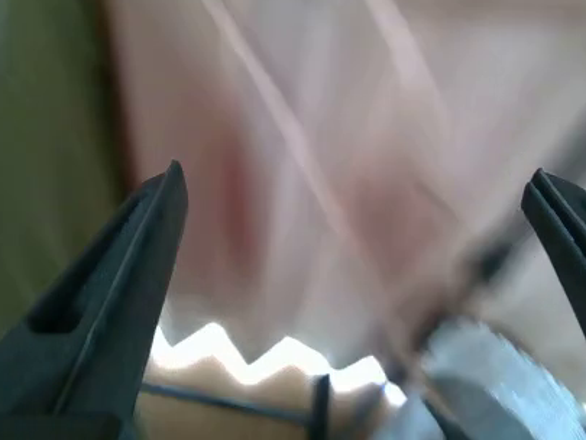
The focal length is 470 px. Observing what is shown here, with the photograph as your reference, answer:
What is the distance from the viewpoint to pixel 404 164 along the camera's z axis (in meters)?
0.568

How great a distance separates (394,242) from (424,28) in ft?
1.130

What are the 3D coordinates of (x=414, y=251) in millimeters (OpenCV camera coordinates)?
(185, 47, 703)

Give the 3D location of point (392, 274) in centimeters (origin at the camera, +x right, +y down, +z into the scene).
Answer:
(16.4, 8.8, 76.1)

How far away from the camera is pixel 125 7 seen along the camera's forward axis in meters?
0.454

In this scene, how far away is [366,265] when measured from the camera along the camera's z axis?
0.751 metres

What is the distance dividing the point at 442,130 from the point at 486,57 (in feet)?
0.330

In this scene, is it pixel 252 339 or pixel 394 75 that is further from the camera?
pixel 252 339

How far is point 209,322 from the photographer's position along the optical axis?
39.47 inches

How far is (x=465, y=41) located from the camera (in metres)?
0.428

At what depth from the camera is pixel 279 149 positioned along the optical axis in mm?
583

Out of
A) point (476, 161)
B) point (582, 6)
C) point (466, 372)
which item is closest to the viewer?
point (582, 6)

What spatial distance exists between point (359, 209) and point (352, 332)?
1.288ft

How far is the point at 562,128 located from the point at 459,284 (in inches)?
13.09

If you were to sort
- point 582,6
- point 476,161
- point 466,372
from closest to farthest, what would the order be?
1. point 582,6
2. point 476,161
3. point 466,372

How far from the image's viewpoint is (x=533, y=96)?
1.516 ft

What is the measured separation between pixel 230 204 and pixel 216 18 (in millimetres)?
294

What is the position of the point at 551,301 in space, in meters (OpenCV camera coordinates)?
(0.431, 0.136, 0.754)

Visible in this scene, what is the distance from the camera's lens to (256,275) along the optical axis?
835mm

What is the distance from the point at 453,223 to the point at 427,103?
0.215m

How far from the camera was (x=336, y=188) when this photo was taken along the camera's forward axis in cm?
62.1

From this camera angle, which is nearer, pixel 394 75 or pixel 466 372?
pixel 394 75

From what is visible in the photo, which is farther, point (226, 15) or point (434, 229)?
point (434, 229)
